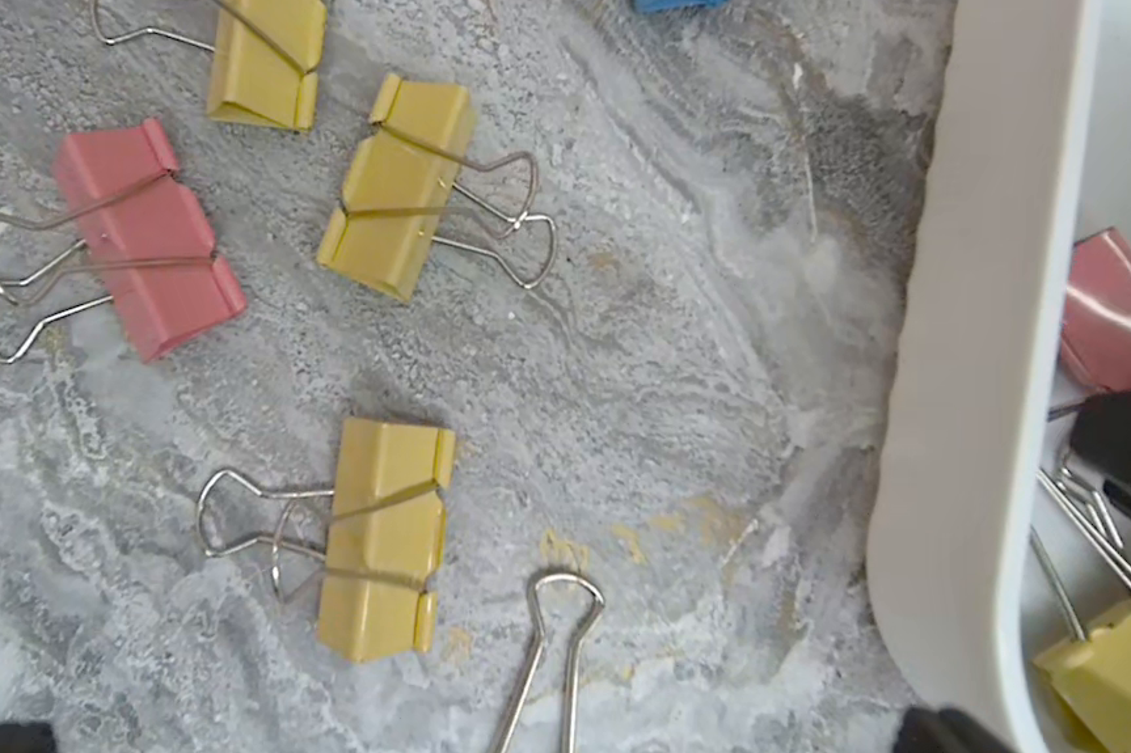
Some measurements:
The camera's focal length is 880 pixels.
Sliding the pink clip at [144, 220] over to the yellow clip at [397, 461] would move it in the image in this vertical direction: down.
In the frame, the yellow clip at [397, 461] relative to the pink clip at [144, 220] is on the right.
